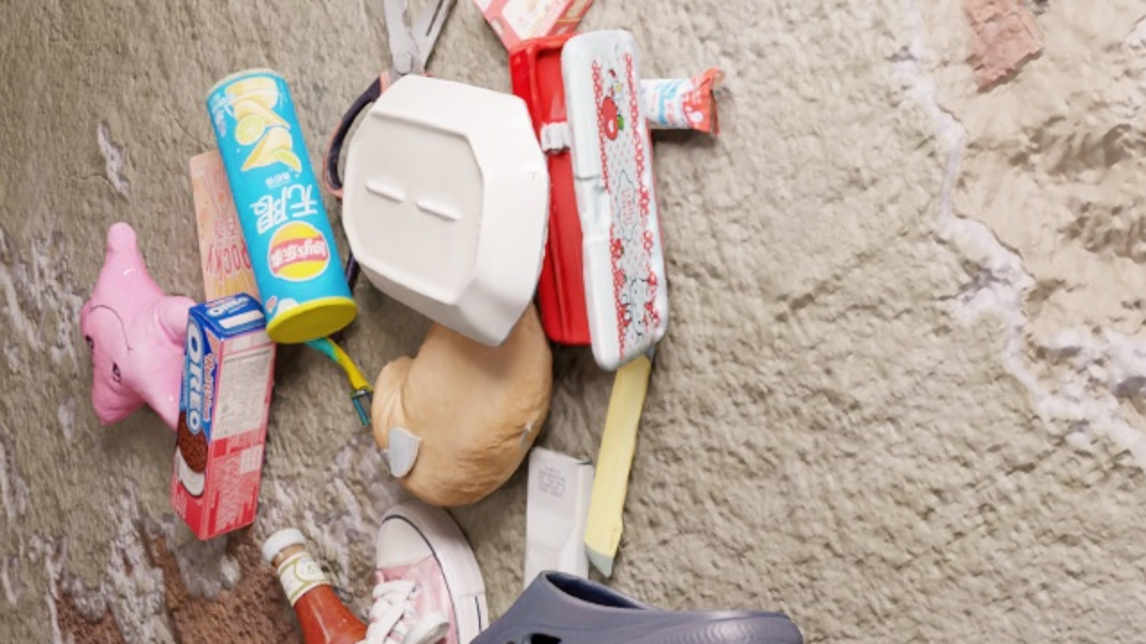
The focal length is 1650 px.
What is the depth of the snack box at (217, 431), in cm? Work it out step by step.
Edges: (236, 294), (211, 539)
Real size parallel to the image plane ~ 20.2 cm
Apparent size = sqrt((236 - 211)**2 + (539 - 294)**2) = 246 px
Distance from the camera = focal length * real size / apparent size = 1650 * 20.2 / 246 = 135.5 cm
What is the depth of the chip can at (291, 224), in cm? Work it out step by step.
Edges: (241, 73), (317, 338)
Real size parallel to the image plane ~ 21.7 cm
Apparent size = sqrt((317 - 241)**2 + (338 - 73)**2) = 276 px
Distance from the camera = focal length * real size / apparent size = 1650 * 21.7 / 276 = 129.7 cm
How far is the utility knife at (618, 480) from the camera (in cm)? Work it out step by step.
Edges: (638, 355), (600, 575)
Real size parallel to the image plane ~ 14.5 cm
Apparent size = sqrt((638 - 600)**2 + (575 - 355)**2) = 223 px
Distance from the camera = focal length * real size / apparent size = 1650 * 14.5 / 223 = 107.3 cm
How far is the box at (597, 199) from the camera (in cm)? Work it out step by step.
Edges: (571, 36), (612, 371)
Real size parallel to the image plane ~ 20.7 cm
Apparent size = sqrt((612 - 571)**2 + (371 - 36)**2) = 337 px
Distance from the camera = focal length * real size / apparent size = 1650 * 20.7 / 337 = 101.4 cm
